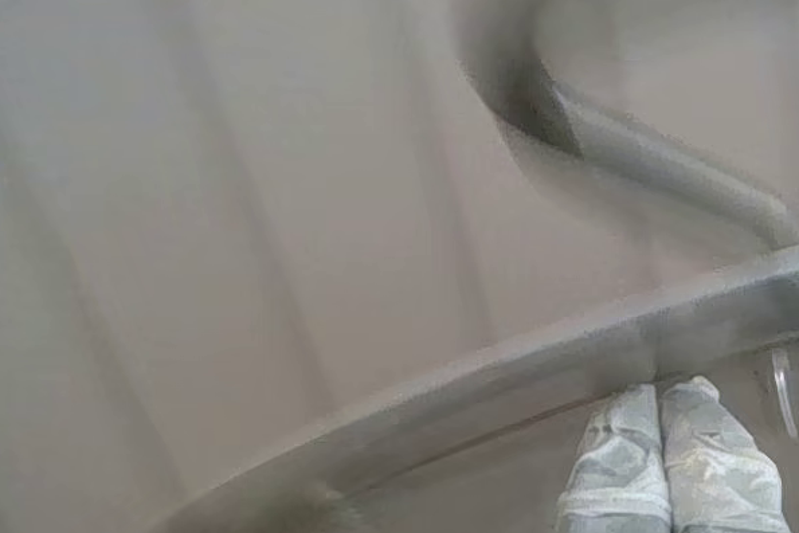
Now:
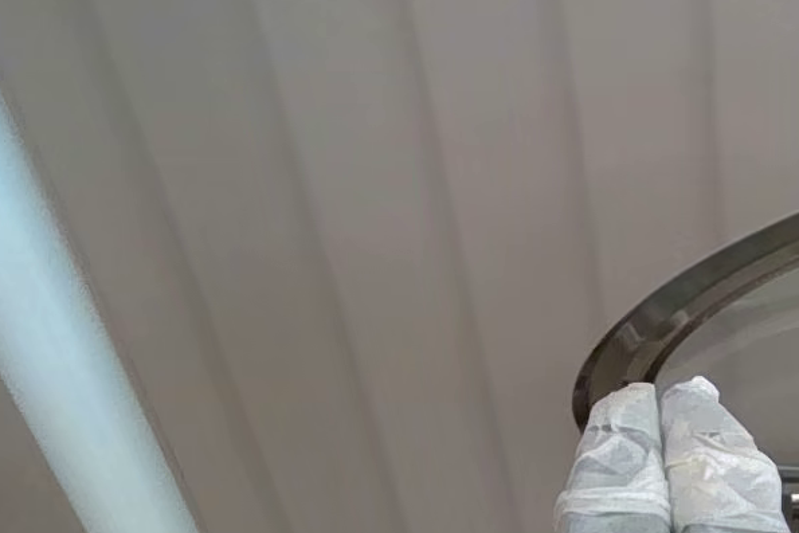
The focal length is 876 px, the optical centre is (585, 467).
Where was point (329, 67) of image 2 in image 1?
out of view
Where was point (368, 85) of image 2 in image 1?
out of view
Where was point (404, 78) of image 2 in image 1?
out of view
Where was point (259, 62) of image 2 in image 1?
out of view
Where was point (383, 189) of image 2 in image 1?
out of view
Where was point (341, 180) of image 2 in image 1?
out of view
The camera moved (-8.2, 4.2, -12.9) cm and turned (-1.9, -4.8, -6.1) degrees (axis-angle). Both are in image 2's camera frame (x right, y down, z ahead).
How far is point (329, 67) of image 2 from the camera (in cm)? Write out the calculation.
Same point in image 1: out of view, so can't triangulate
Depth by eye ≈ 42.6 cm
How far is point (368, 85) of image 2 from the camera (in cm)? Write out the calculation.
Same point in image 1: out of view, so can't triangulate
Depth by eye ≈ 43.2 cm
